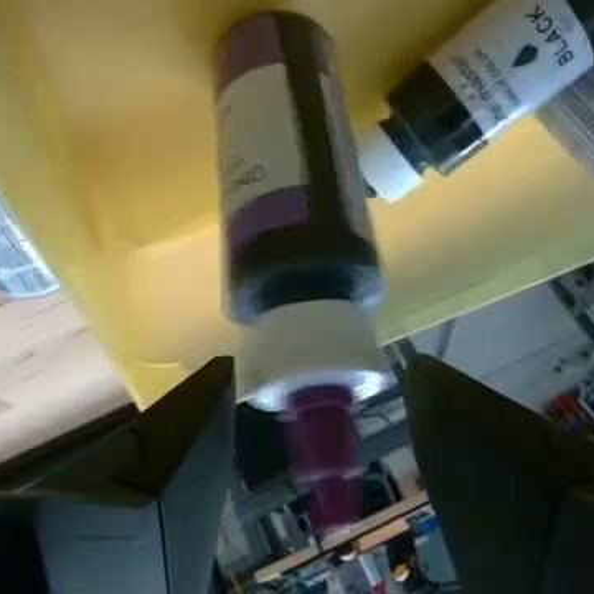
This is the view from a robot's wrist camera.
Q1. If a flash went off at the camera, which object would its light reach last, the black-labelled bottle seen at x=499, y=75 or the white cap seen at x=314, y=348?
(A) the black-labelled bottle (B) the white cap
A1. A

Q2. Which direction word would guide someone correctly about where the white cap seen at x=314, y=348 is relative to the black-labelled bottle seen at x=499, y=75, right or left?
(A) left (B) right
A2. A

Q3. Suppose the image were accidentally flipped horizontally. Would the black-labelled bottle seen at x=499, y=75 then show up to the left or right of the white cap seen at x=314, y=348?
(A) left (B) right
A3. A

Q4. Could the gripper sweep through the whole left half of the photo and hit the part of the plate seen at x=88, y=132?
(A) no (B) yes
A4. B

